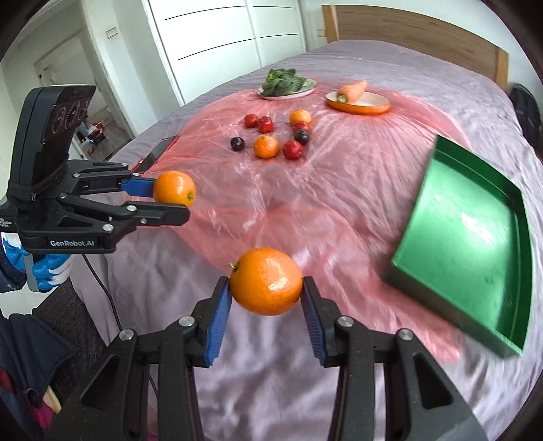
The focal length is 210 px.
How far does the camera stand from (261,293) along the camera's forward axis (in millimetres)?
101

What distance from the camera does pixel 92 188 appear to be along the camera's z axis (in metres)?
0.141

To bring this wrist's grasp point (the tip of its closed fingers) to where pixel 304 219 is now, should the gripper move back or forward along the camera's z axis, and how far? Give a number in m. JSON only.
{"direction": "forward", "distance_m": 0.086}

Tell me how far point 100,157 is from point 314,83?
3.710 m

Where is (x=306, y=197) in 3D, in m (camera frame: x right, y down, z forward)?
(0.051, -0.038, 0.252)

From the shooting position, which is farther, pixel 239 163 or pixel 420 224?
pixel 239 163

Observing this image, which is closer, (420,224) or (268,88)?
(420,224)

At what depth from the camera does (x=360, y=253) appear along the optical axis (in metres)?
0.181

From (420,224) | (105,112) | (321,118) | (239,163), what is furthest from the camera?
(105,112)

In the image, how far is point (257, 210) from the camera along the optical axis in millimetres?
256

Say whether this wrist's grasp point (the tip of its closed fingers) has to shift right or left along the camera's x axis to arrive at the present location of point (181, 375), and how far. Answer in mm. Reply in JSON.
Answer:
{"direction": "left", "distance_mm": 27}

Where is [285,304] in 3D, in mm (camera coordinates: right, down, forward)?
(11, 39, 103)

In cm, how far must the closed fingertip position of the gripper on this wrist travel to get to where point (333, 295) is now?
6.9

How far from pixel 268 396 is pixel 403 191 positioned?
0.909 ft

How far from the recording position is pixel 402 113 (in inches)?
14.28

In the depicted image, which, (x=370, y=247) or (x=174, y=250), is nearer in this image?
(x=370, y=247)

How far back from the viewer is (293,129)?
1.195ft

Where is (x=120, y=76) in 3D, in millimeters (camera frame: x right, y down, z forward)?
(-1078, -1131, 966)

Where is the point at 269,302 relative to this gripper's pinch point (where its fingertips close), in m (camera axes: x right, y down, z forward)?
(0.001, 0.001, -0.028)

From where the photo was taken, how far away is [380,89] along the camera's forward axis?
0.437 meters

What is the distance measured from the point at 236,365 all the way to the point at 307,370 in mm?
65

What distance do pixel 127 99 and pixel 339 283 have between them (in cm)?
180.4

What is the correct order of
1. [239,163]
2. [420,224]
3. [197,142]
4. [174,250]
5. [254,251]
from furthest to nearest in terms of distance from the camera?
[197,142] > [239,163] > [174,250] > [420,224] > [254,251]

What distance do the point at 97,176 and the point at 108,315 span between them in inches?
8.59

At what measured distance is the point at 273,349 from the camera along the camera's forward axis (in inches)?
6.46

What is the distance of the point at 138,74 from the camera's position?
1.058 metres

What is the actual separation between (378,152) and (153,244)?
36.6cm
